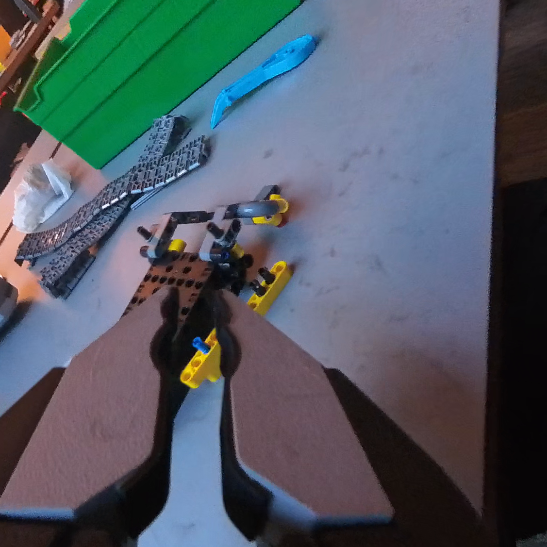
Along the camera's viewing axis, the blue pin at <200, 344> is 18.3 centimetres out.
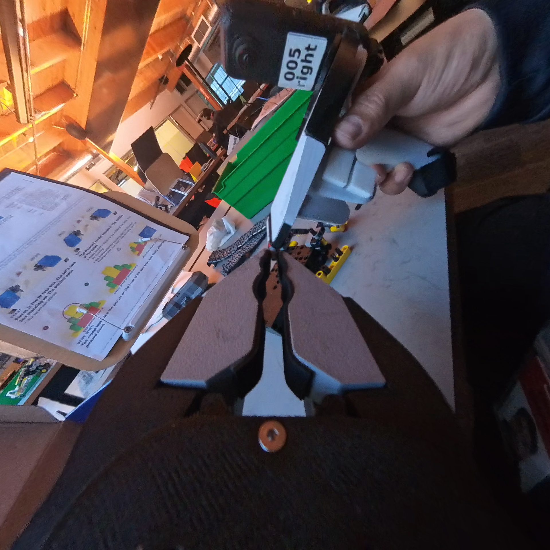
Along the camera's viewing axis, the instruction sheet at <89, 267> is 42.9 centimetres out.
